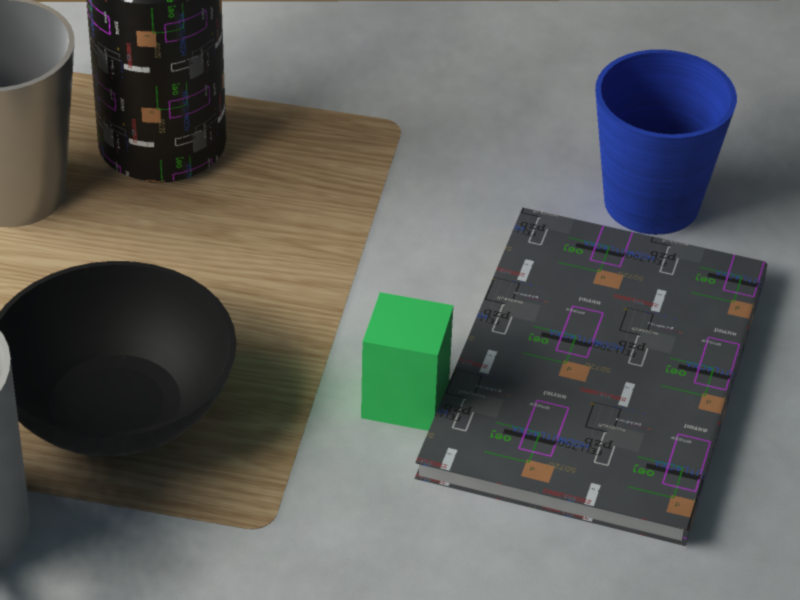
Input: How far away does the book at pixel [596, 376] sit from the point where this was shot? A rough figure will do.
Output: 1.2 m
Input: Measure how far the book at pixel [596, 376] and the block at pixel [406, 360] are from each other. A rough figure will do.
Output: 0.1 m
Input: What's the spatial distance between the cup at pixel [657, 164] and the bowl at pixel [116, 356]? A rough figure will do.
Output: 0.3 m
Input: What depth does the camera see the cup at pixel [657, 164] at? A rough figure will do.
Output: 1.3 m
Input: How far back from the lens is the bowl at pixel [116, 356]? A rough figure will do.
Output: 1.2 m
Input: What's the camera depth reading for the spot at [594, 315]? A rough figure will do.
Output: 1.3 m
